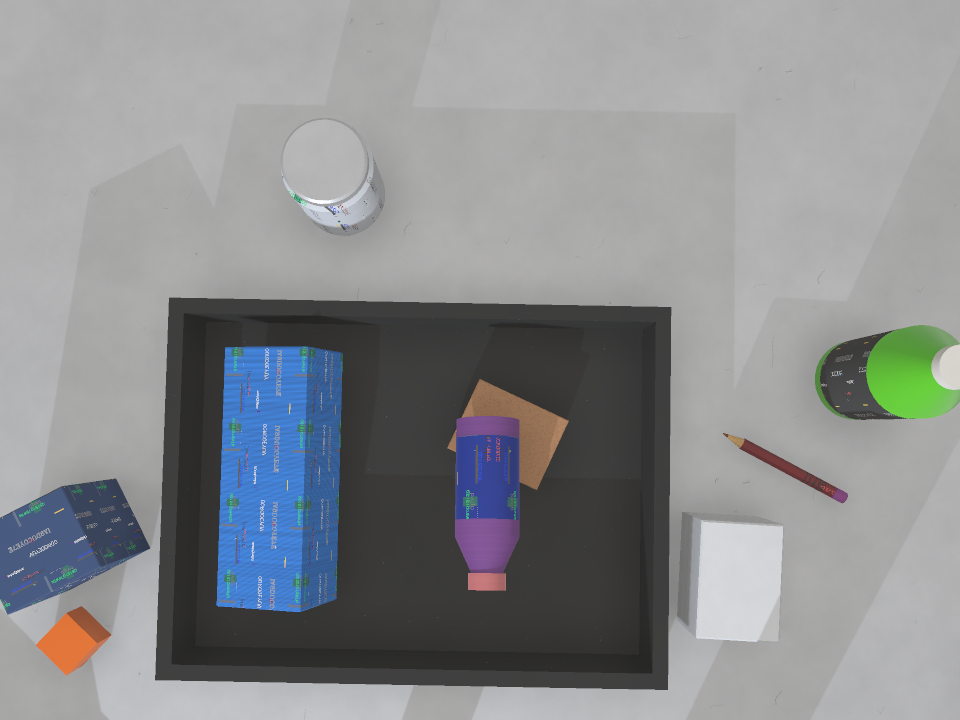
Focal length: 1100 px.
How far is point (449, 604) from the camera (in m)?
0.931
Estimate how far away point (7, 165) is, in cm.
95.7
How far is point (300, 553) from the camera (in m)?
0.849
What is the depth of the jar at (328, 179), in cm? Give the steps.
Physical size ≈ 6.7 cm
Endpoints: (293, 197), (373, 157)
Apparent size = √((373 − 293)² + (197 − 157)²) = 89 px
Depth = focal length × physical size / apparent size = 1100 × 6.7 / 89 = 82.8 cm
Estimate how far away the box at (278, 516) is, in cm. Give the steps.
Physical size ≈ 20.5 cm
Endpoints: (276, 610), (283, 347)
Apparent size = √((283 − 276)² + (610 − 347)²) = 263 px
Depth = focal length × physical size / apparent size = 1100 × 20.5 / 263 = 85.7 cm
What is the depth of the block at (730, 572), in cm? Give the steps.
Physical size ≈ 9.5 cm
Endpoints: (727, 639), (733, 515)
Apparent size = √((733 − 727)² + (639 − 515)²) = 124 px
Depth = focal length × physical size / apparent size = 1100 × 9.5 / 124 = 84.3 cm
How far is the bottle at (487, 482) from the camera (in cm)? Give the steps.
Physical size ≈ 13.4 cm
Endpoints: (487, 416), (487, 589)
Apparent size = 589 − 416 = 173 px
Depth = focal length × physical size / apparent size = 1100 × 13.4 / 173 = 85.2 cm
